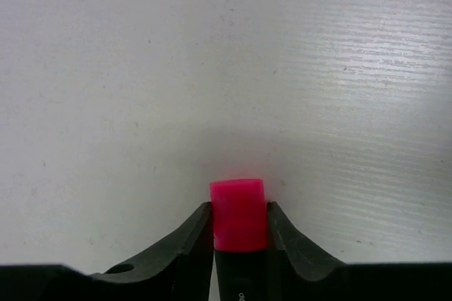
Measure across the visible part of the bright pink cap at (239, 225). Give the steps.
Physical size: about 3.2 cm
Endpoints: (236, 180), (242, 252)
Size in the image = sqrt((242 - 236)^2 + (252 - 180)^2) = 72 px
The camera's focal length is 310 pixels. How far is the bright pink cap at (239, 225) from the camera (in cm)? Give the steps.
Distance = focal length * physical size / size in the image = 310 * 3.2 / 72 = 13.8 cm
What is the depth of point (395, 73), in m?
0.133
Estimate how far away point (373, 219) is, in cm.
14.3
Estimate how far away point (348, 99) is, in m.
0.138
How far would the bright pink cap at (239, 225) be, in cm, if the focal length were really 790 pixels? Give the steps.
Distance = focal length * physical size / size in the image = 790 * 3.2 / 72 = 35.1 cm
